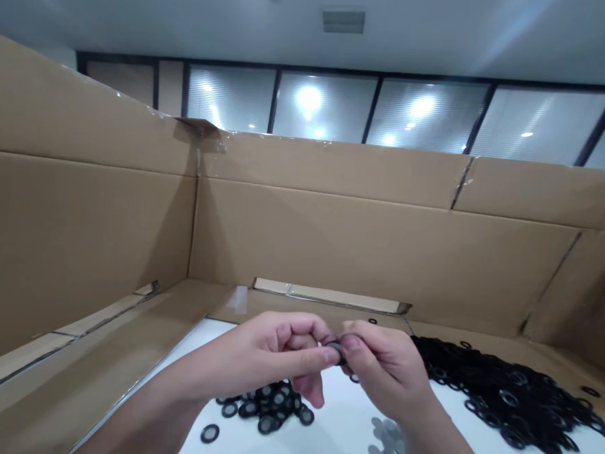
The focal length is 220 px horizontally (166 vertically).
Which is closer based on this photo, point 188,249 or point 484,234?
point 484,234

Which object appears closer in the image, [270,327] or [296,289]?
[270,327]

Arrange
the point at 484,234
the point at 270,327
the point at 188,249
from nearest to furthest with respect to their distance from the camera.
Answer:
the point at 270,327
the point at 484,234
the point at 188,249

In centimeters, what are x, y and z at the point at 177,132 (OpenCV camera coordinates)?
(-31.7, -31.7, 55.7)

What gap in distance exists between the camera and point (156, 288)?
0.625 metres

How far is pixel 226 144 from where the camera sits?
62.3 centimetres

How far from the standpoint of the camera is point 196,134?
61.9 cm

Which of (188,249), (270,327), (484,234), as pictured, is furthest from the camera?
(188,249)

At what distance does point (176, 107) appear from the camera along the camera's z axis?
2.463 meters

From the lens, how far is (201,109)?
2669mm

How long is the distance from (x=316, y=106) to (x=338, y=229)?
10.751 ft

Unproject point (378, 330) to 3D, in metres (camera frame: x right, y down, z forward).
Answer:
(0.062, 0.112, 0.174)

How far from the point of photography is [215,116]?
3039 millimetres

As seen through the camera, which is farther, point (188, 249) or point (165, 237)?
point (188, 249)

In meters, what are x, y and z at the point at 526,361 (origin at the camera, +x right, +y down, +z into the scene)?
(0.562, 0.447, 0.531)

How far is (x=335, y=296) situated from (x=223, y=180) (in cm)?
63.1

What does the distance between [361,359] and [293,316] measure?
66 millimetres

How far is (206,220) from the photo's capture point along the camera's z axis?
68.9 cm

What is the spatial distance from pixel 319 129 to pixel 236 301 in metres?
4.502

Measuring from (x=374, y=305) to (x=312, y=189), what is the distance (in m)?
0.551

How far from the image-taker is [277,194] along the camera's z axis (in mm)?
632

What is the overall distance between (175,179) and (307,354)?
1.996 feet

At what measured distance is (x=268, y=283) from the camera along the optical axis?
788 mm
